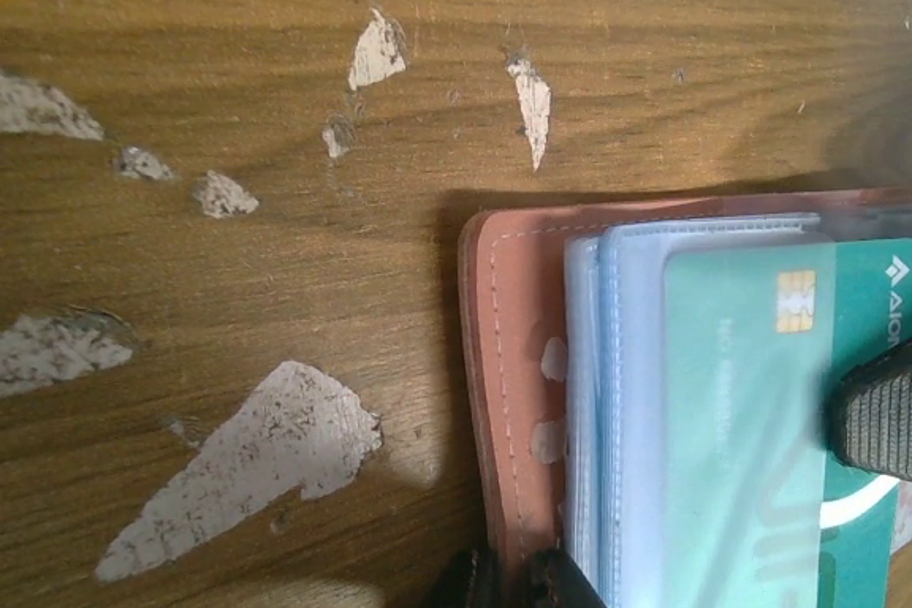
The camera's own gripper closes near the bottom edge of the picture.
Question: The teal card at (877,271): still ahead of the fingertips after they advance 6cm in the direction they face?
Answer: No.

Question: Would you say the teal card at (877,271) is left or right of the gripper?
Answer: That's right.

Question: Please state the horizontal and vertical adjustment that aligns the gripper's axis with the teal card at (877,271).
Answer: The gripper should go 7.1cm to the right and 3.7cm up.

